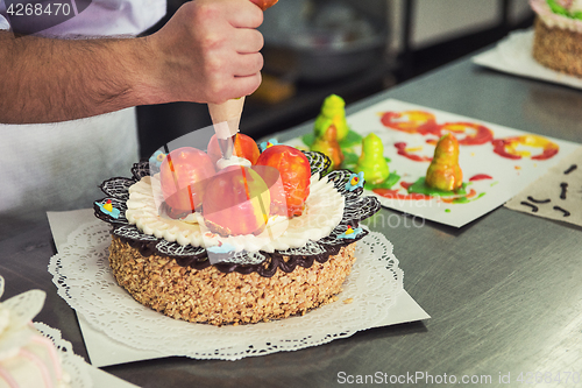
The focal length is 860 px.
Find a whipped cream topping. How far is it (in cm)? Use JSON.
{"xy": [265, 241], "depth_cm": 79.4}
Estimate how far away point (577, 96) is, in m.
1.410
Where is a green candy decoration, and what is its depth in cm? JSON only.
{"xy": [373, 160], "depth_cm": 108.4}
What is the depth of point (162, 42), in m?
0.822
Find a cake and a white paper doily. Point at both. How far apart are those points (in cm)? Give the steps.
Cake: pixel (236, 259), depth ~ 77.6 cm
White paper doily: pixel (210, 339), depth ~ 78.0 cm
Difference across the image ~ 7.8 cm
Depth difference = 78.0 - 77.6 = 0.4 cm
Total distance = sqrt(difference across the image**2 + depth difference**2) = sqrt(7.8**2 + 0.4**2) = 7.8 cm
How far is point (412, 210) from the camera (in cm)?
102.6
